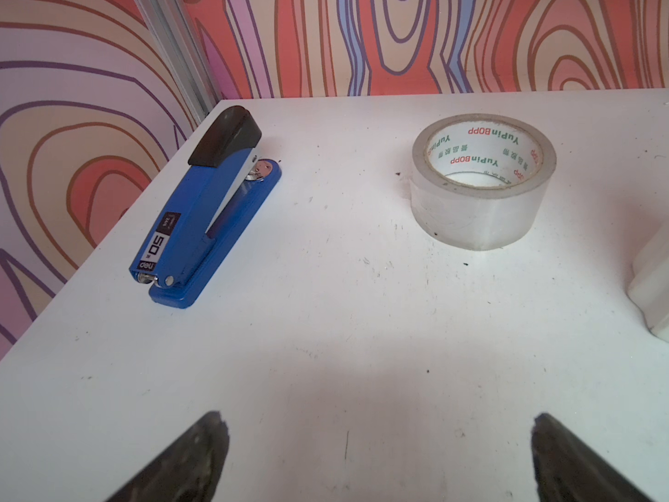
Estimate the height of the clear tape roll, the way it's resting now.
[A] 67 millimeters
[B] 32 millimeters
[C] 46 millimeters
[C]
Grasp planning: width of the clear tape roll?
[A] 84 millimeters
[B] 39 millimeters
[A]
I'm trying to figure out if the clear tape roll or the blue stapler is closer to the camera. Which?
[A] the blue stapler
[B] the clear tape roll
[A]
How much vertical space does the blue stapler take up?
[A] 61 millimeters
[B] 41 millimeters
[A]
